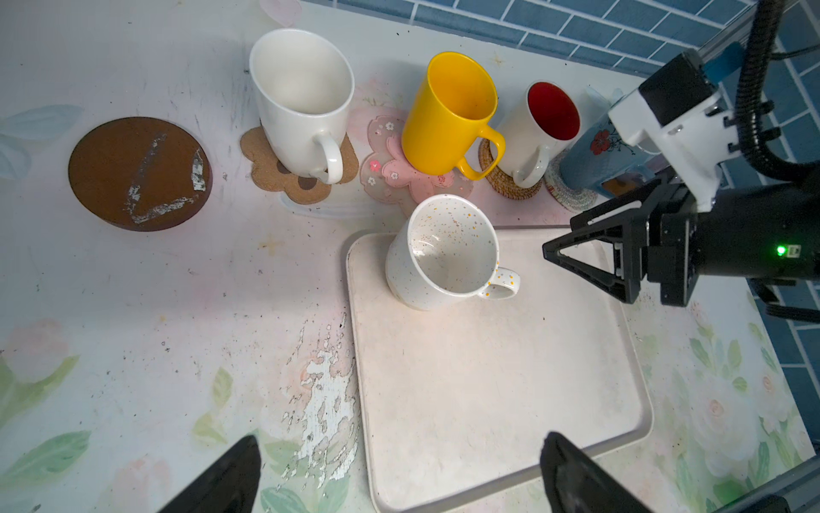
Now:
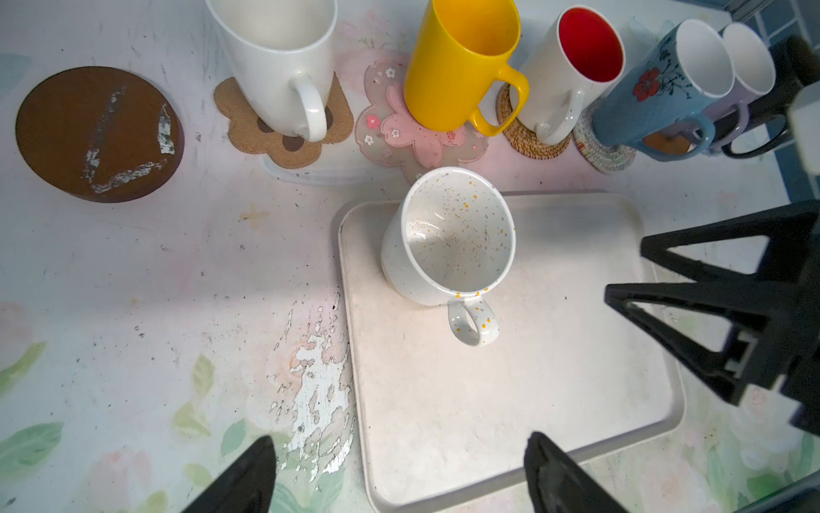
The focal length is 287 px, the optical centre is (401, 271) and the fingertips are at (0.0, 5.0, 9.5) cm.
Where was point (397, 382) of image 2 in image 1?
[398, 394]
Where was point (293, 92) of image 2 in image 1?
[316, 145]
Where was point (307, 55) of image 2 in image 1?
[330, 118]
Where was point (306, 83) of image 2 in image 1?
[327, 139]
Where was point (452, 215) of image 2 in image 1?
[446, 236]
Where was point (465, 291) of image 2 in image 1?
[461, 292]
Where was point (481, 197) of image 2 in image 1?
[472, 219]
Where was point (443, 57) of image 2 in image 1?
[435, 117]
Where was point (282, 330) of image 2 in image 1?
[295, 346]
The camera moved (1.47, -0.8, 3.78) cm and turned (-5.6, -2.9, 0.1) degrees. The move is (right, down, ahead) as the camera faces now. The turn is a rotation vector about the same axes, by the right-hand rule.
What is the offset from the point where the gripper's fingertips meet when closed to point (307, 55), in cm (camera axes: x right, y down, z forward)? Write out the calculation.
Match in image 1: (330, 118)
Lens distortion: small
With the camera's turn undone = (330, 118) rotated by (5.6, 2.9, -0.1) degrees = (341, 82)
Disparity in x = 341 − 307 = 34 px
Pixels from centre = 341 − 401 = -60 px
Depth = (focal length × move right − pixels from centre × move ahead) ÷ disparity = (287 × 1.47 − (-60) × 3.78) ÷ 34 = (421.89 − (-226.8)) ÷ 34 = 648.69 ÷ 34 = 19.1 cm
Right of the camera ≈ -6.2 cm
Down from the camera ≈ -13.5 cm
Offset = (right, down, depth) − fingertips = (-6.2, -13.5, 19.1) − (0.0, 5.0, 9.5) = (-6.2, -18.5, 9.6) cm
Between the fingers? no
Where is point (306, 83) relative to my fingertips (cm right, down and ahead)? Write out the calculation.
Match in image 1: (327, 139)
Lens distortion: small
With the camera's turn undone = (327, 139) rotated by (5.6, 2.9, -0.1) degrees = (339, 105)
Disparity in x = 339 − 306 = 33 px
Pixels from centre = 339 − 401 = -62 px
Depth = (focal length × move right − pixels from centre × move ahead) ÷ disparity = (287 × 1.47 − (-62) × 3.78) ÷ 33 = (421.89 − (-234.36)) ÷ 33 = 656.25 ÷ 33 = 19.9 cm
Right of the camera ≈ -6.6 cm
Down from the camera ≈ -12.2 cm
Offset = (right, down, depth) − fingertips = (-6.6, -12.2, 19.9) − (0.0, 5.0, 9.5) = (-6.6, -17.2, 10.4) cm
Between the fingers? no
